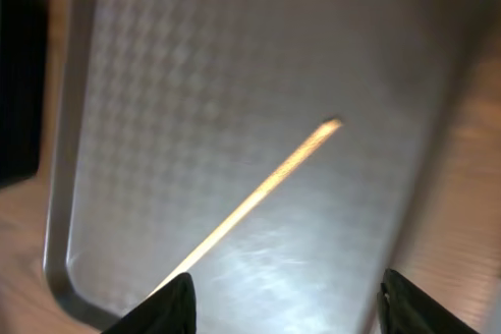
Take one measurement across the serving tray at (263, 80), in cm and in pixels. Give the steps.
Physical size ≈ 27.9 cm
Edges: (77, 149), (410, 191)
Size in pixels = sqrt((410 - 77)^2 + (191 - 149)^2) = 336 px
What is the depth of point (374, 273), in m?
0.244
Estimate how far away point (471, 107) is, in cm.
21.5
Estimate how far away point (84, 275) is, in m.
0.313
